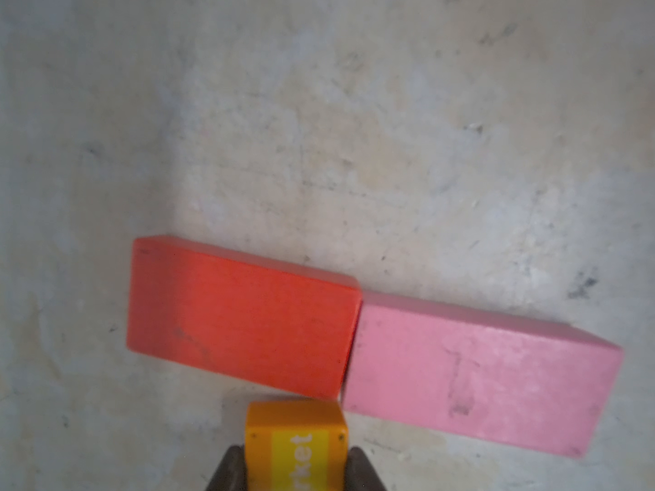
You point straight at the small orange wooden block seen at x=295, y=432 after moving 3mm to the right and 19mm up.
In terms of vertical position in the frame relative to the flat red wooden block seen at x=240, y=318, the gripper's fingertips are further down.
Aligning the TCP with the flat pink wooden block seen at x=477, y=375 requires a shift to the right.
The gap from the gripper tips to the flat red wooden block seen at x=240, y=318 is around 47mm.
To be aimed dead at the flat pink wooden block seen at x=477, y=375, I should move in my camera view up.
